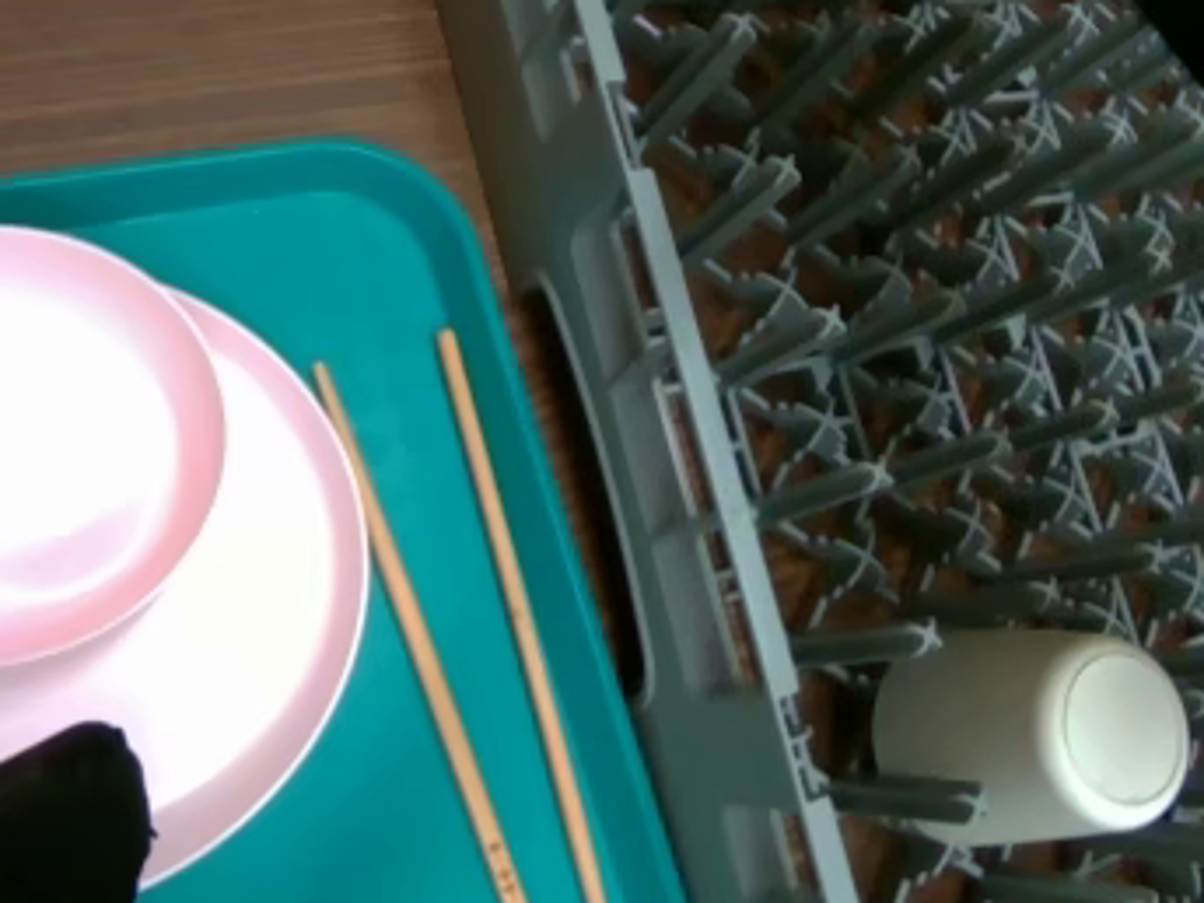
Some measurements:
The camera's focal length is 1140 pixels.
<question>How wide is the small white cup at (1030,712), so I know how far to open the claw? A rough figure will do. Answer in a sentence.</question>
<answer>The real width of the small white cup at (1030,712) is roughly 6cm.</answer>
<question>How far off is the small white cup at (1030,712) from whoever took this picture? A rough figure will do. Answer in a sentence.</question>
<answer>The camera sees the small white cup at (1030,712) at a depth of 34cm.</answer>
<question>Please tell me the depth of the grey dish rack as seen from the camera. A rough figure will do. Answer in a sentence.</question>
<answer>The distance between the camera and the grey dish rack comes out to 45cm.</answer>
